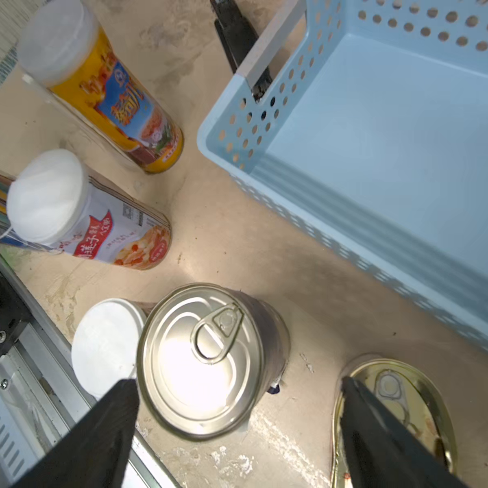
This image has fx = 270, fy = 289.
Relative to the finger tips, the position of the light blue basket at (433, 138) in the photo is higher.
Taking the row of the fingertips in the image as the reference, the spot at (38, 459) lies below it.
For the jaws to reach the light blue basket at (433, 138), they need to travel 0.170 metres right, 0.056 metres up and 0.192 metres forward.
